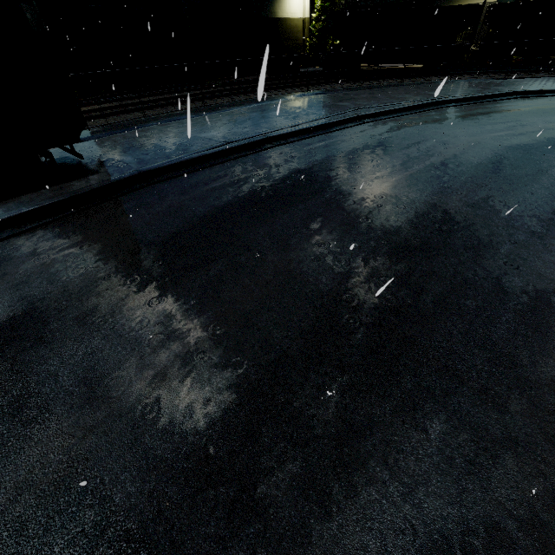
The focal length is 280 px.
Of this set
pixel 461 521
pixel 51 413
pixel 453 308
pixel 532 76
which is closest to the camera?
pixel 461 521

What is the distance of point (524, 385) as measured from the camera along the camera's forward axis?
3045 millimetres

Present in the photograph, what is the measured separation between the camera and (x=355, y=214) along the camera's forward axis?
6.11 metres

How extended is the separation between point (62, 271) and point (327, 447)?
5.21 m

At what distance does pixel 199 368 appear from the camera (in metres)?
3.36

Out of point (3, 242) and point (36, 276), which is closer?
point (36, 276)

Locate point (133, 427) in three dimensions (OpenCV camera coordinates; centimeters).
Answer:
(-150, 155, 288)

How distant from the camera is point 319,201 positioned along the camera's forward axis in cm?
668

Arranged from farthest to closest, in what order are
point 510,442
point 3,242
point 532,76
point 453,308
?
point 532,76 → point 3,242 → point 453,308 → point 510,442

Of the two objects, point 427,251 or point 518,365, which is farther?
point 427,251

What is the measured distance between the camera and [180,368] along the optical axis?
338cm

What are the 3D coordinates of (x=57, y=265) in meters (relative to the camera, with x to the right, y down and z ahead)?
(-4.05, -0.22, 5.11)

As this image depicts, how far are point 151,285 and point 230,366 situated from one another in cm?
215

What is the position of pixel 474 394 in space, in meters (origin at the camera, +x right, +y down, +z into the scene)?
(2.13, 1.26, 3.00)

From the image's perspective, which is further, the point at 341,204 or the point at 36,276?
the point at 341,204

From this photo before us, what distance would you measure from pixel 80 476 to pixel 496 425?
13.2ft

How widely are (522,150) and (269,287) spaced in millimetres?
9980

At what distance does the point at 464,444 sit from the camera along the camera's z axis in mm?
2635

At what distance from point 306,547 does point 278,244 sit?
422cm

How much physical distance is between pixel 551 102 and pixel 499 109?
343cm

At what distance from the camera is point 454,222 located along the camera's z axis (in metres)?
5.69

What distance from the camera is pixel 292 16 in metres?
35.6

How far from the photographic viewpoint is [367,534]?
219 cm
